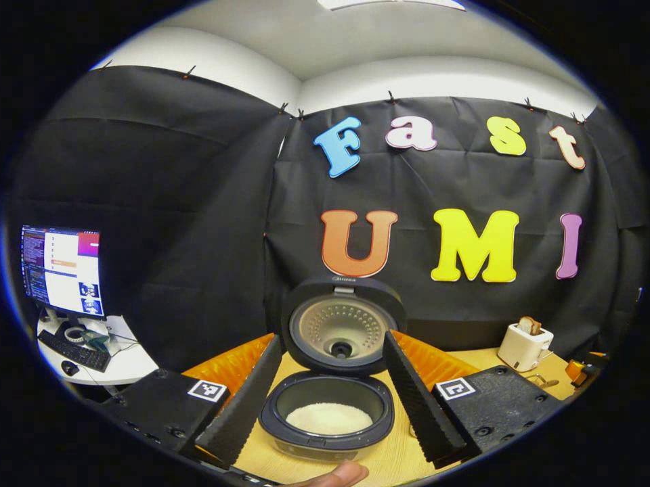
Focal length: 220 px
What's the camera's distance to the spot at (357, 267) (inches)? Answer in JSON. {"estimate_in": 31}
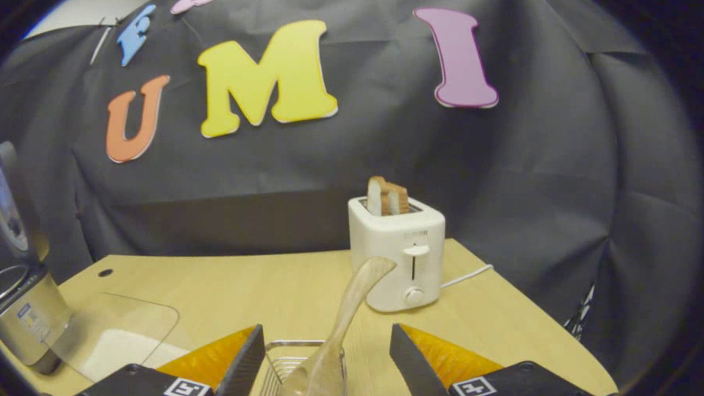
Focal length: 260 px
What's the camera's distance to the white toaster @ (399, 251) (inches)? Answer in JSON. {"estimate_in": 14}
